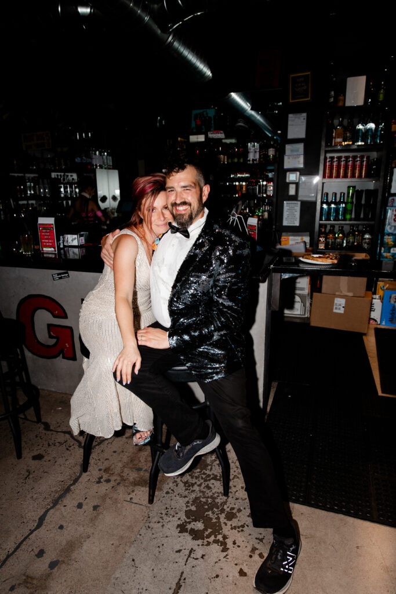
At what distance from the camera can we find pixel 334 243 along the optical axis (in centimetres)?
479

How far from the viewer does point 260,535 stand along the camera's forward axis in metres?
1.67

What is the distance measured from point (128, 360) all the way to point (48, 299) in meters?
1.40

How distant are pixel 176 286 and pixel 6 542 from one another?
1487 mm

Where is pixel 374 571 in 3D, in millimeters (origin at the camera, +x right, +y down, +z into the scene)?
(773, 1197, 1497)

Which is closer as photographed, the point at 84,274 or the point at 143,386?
the point at 143,386

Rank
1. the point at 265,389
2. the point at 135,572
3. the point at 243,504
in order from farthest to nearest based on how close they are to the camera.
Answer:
1. the point at 265,389
2. the point at 243,504
3. the point at 135,572

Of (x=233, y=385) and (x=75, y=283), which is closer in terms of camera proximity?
(x=233, y=385)

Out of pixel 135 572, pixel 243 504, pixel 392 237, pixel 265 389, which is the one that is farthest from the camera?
pixel 392 237

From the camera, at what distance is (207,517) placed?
176cm

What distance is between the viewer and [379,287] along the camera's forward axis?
4289mm

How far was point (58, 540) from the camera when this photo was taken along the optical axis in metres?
1.66

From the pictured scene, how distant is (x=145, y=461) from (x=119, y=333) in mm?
875

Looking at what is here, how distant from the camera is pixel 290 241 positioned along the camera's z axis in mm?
4906

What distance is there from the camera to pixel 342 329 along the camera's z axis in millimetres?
4156

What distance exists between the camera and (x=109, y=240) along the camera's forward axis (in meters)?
2.10

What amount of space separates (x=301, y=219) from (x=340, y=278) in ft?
4.31

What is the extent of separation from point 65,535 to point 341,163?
4843 millimetres

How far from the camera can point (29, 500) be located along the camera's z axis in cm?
188

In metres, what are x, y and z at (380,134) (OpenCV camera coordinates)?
(2.27, -2.02, 4.27)

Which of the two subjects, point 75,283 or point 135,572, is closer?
point 135,572

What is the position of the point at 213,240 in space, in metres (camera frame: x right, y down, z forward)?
(0.07, -0.26, 1.56)

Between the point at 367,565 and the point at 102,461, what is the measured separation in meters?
1.50
